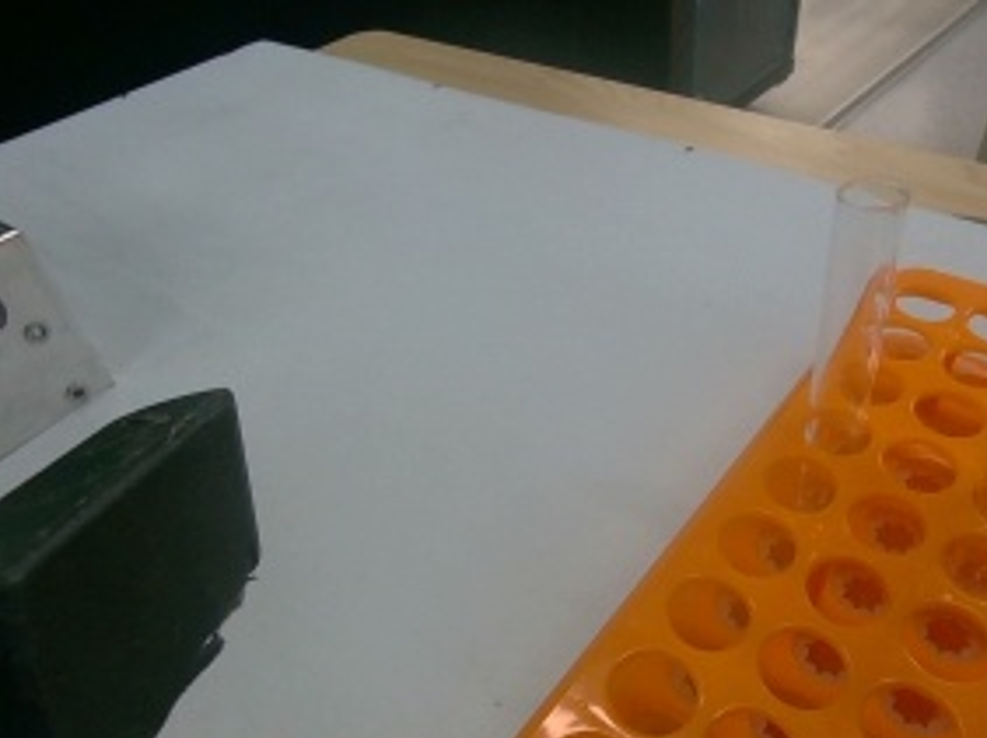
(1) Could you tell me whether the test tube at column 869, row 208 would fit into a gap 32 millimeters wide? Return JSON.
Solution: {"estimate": true}
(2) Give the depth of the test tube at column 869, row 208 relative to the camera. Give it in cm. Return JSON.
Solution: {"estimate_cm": 15.9}
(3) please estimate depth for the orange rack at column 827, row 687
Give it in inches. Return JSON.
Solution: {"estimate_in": 6.2}
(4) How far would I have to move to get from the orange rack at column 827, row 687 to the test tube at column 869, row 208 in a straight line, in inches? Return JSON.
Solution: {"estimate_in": 4.0}
